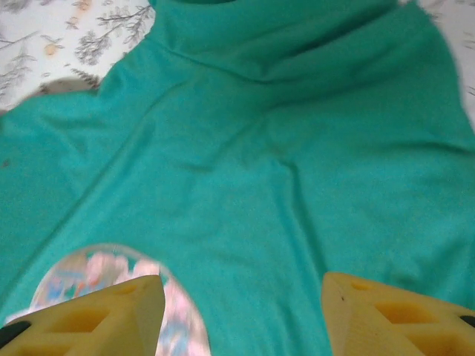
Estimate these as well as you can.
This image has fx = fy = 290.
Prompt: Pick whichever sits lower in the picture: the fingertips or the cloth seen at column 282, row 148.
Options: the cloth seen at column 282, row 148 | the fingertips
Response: the fingertips

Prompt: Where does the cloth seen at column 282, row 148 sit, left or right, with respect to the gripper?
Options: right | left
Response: right

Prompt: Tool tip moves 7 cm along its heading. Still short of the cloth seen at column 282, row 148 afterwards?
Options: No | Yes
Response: Yes

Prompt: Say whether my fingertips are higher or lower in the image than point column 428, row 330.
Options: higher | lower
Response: higher

